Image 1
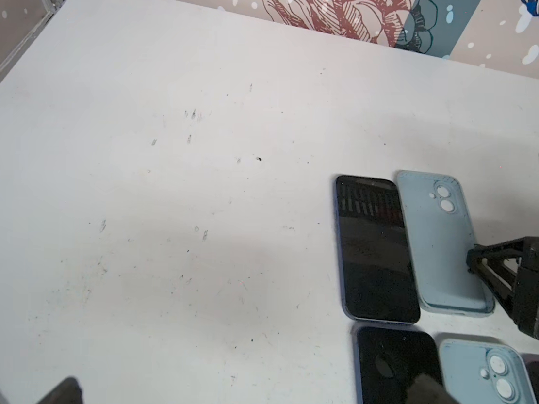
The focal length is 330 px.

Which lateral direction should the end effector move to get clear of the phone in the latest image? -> left
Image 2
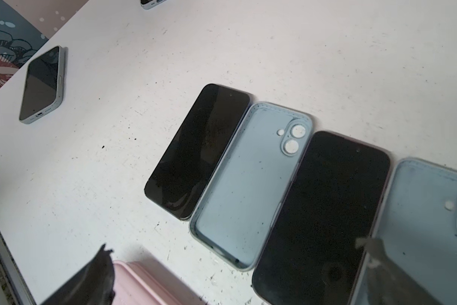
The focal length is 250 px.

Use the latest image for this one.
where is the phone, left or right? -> right
